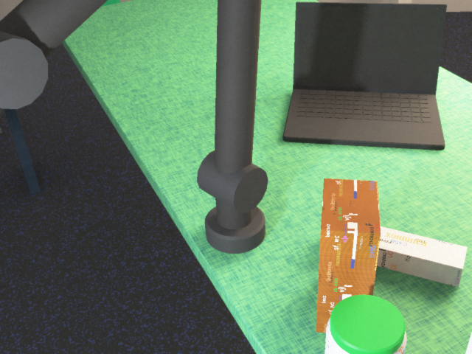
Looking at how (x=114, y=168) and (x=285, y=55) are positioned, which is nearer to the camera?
(x=285, y=55)

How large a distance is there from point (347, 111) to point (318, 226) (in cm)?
35.2

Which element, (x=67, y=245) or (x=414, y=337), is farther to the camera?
(x=67, y=245)

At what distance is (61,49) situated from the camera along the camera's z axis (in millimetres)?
3281

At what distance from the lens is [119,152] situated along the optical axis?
239.2cm

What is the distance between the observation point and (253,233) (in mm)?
876

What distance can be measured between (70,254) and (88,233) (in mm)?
109

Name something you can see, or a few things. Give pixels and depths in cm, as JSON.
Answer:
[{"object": "laptop", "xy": [366, 75], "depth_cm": 124.9}]

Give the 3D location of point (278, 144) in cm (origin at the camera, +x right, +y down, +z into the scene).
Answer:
(8.2, -6.2, 113.1)

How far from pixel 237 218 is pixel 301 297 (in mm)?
149

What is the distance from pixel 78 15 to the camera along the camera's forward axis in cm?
59.4

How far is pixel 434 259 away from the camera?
2.655 ft

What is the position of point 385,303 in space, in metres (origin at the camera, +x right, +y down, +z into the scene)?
(0.165, 0.140, 0.649)

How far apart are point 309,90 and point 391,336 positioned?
75.7cm

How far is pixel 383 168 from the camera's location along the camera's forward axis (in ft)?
3.449

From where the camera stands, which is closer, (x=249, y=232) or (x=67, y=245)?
(x=249, y=232)

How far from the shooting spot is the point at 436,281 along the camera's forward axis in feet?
2.700

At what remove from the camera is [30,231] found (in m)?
2.013
